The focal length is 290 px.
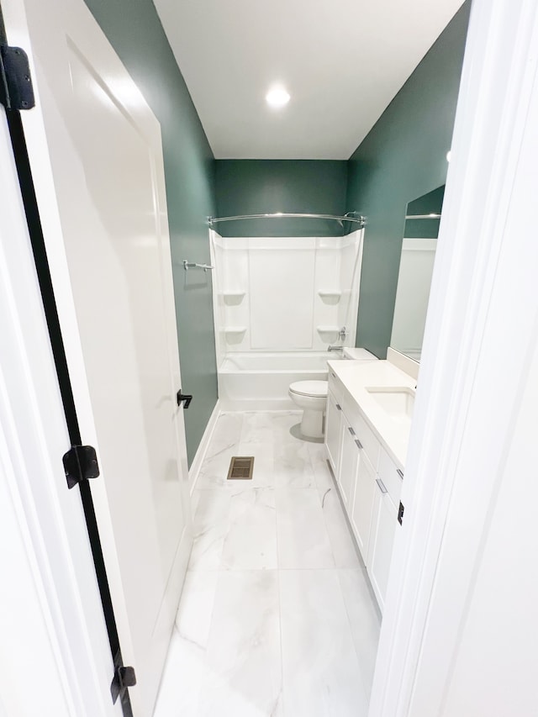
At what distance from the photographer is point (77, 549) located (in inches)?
27.8

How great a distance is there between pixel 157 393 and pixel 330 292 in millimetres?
2998

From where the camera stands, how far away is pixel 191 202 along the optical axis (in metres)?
2.30

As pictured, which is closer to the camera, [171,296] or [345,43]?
[171,296]

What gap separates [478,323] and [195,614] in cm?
166

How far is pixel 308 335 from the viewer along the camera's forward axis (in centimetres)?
391

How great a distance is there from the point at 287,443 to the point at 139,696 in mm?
1924

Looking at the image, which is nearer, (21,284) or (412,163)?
(21,284)

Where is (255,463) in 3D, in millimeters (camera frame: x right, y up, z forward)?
(-116, -875, 2447)

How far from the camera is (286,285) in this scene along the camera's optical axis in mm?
3760

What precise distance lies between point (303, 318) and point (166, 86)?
2629mm

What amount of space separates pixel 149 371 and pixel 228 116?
2.43 metres

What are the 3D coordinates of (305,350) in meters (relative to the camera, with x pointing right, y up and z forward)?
(0.49, 0.10, 3.96)

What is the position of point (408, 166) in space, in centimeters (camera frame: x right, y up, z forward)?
(94, 130, 198)

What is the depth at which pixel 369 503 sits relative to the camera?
139 cm

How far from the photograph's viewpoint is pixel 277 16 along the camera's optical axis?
1.46 metres

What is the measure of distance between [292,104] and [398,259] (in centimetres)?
144

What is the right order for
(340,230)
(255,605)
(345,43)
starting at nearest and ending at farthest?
(255,605) → (345,43) → (340,230)

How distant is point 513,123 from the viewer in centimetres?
43

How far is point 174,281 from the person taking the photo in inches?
71.5

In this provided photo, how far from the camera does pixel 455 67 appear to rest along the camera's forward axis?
147 centimetres

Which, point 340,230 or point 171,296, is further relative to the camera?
point 340,230

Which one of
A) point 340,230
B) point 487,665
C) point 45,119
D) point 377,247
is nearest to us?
point 45,119
